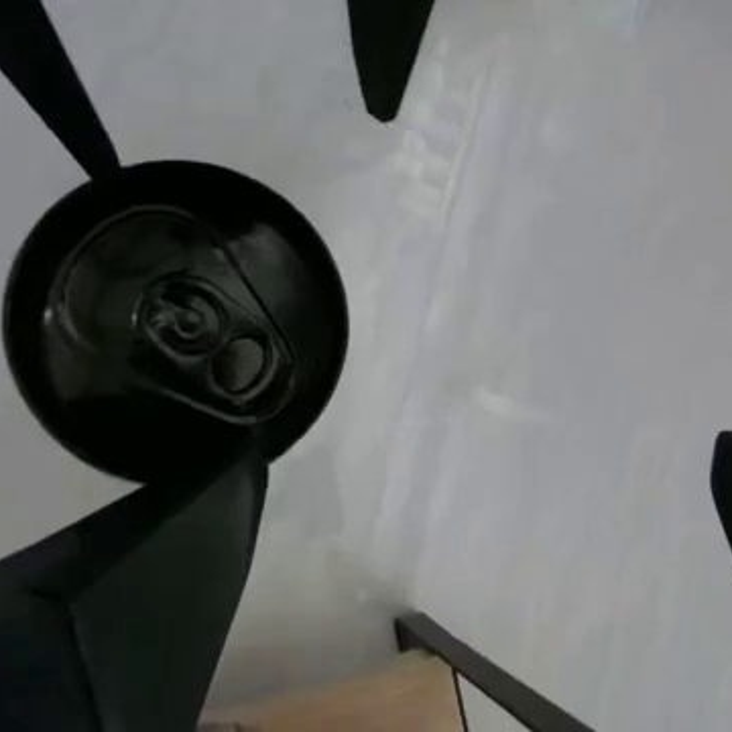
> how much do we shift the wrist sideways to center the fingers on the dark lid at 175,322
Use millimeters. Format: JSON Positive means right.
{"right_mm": -48}
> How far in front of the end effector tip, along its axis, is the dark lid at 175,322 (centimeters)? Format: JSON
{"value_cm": 0.6}
